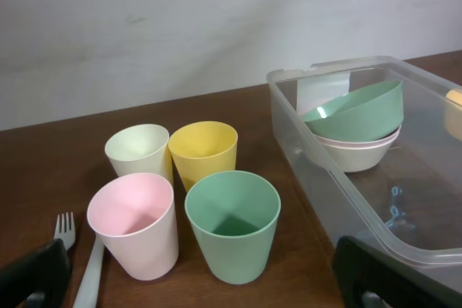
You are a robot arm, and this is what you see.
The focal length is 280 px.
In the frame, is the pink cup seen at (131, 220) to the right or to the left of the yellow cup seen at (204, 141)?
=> Left
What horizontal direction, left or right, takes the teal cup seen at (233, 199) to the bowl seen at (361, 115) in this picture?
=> Right
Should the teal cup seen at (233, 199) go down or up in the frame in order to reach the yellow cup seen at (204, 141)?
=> Up
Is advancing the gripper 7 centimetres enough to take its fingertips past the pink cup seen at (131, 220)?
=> Nope
